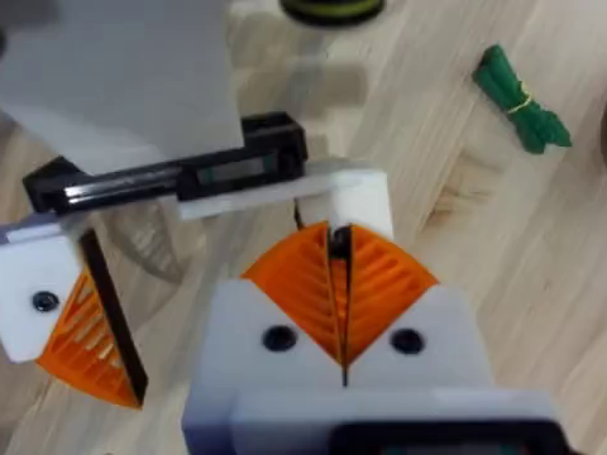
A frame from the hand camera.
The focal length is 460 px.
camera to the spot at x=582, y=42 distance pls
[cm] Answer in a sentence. I'd say 37.4 centimetres.
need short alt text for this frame Wrist-camera view of white grippers with orange ribbed fingers above a light wooden surface.
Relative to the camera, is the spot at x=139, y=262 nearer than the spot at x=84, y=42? No.
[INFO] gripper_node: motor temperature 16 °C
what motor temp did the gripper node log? It logged a motor temperature of 16 °C.
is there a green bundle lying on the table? Yes, at the upper right.
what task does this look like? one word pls Manipulation
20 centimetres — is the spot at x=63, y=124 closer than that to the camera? Yes.
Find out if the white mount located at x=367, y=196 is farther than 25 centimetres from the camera No.
